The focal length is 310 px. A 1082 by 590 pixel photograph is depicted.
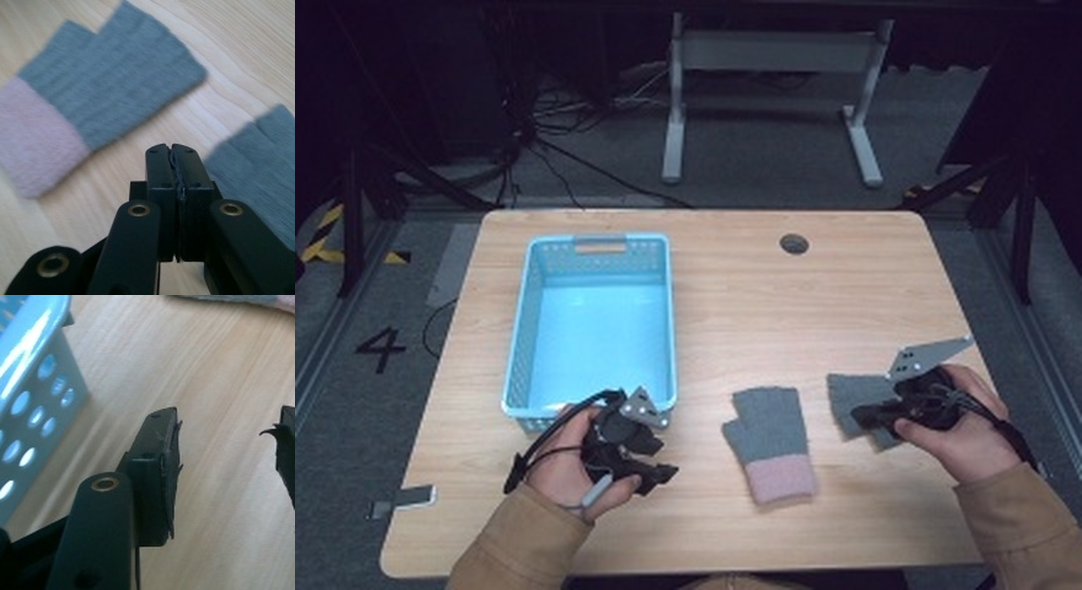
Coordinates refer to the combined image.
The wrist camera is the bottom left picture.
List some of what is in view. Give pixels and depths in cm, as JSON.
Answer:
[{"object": "basket wall", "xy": [12, 402], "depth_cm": 8.4}]

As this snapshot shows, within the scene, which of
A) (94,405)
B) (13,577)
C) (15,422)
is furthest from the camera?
(94,405)

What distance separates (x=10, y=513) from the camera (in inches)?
6.00

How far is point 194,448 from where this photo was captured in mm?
160

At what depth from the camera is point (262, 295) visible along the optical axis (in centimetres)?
17.5

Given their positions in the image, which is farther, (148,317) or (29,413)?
(148,317)

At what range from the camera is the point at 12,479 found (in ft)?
0.45

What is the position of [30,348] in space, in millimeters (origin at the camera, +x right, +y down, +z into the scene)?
(-28, -23, 83)

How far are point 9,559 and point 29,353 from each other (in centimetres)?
4.8

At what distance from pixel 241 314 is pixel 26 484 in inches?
5.74

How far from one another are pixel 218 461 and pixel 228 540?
0.04 metres

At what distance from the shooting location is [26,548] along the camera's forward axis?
0.237ft

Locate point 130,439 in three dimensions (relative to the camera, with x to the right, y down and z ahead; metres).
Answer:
(-0.008, -0.001, 0.162)

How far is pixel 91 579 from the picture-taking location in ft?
0.18

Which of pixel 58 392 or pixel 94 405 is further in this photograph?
pixel 94 405

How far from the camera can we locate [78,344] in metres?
0.17

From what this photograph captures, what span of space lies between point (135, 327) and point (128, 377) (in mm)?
31

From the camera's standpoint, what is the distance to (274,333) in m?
0.17
